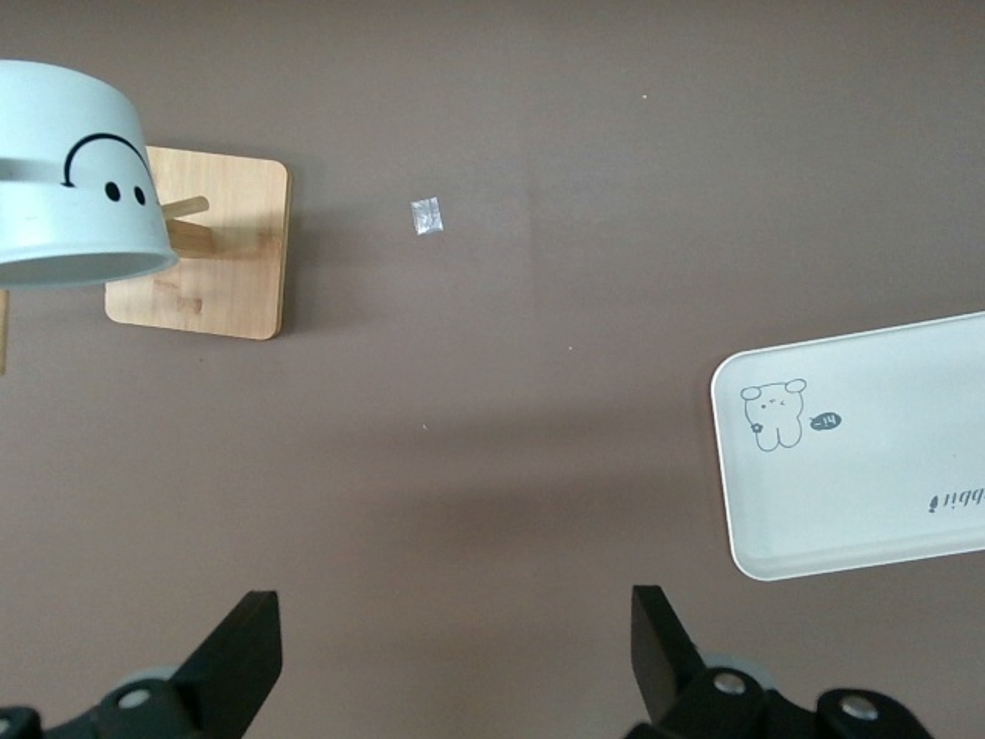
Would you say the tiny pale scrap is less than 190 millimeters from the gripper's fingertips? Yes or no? no
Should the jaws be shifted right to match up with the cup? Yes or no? no
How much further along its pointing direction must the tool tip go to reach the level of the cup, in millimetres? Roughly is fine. 111
